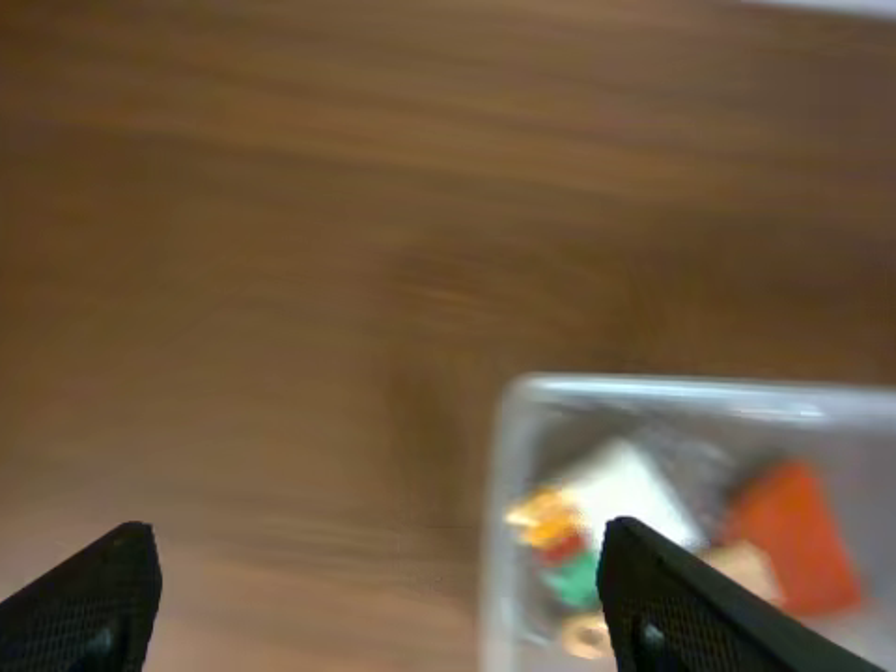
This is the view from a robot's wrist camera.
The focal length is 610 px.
sideways move to the container @ [887, 441] (inches)	right by 12.5
the container @ [887, 441] along-axis offset from the jaw tips (inches)	9.5
